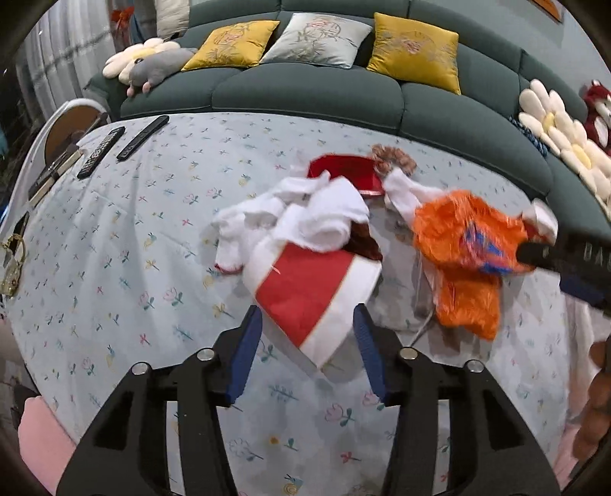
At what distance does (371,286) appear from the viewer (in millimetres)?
152

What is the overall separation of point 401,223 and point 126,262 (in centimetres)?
31.1

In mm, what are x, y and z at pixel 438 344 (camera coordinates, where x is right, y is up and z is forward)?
(114, -84, 169)

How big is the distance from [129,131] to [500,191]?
2.645ft

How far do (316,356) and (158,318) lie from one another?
14.3 centimetres

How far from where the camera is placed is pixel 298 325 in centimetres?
15.0

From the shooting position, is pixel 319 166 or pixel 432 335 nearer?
pixel 432 335

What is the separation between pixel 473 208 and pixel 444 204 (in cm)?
3.7

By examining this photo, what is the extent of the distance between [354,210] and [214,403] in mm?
156

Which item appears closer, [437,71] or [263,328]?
[263,328]

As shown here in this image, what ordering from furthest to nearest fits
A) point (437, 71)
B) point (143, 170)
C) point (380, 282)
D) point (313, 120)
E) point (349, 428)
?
point (437, 71), point (313, 120), point (143, 170), point (380, 282), point (349, 428)

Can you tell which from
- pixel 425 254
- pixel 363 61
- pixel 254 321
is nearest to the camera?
pixel 254 321

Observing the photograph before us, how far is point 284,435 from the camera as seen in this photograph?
0.13 metres

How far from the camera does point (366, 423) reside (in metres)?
0.14

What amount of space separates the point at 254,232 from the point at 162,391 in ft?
0.57

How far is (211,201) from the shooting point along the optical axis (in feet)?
0.84

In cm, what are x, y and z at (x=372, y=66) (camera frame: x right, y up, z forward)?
(29.4, 80.4, 78.2)

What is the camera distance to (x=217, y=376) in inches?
2.64

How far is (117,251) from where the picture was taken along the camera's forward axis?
213mm

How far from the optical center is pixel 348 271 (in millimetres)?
158

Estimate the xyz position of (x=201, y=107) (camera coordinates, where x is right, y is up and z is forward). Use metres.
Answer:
(-0.423, 0.562, 0.752)

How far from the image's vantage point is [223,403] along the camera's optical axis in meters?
0.06

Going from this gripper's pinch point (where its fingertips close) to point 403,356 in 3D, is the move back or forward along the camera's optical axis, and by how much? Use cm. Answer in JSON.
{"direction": "back", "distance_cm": 5.9}

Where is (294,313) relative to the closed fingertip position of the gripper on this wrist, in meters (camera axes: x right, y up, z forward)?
(-0.007, -0.009, 0.022)

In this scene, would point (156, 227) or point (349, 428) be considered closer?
point (349, 428)

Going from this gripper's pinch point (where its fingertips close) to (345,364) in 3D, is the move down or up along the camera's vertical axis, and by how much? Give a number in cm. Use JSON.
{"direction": "down", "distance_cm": 5.5}

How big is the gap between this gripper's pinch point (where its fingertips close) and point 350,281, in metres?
0.04
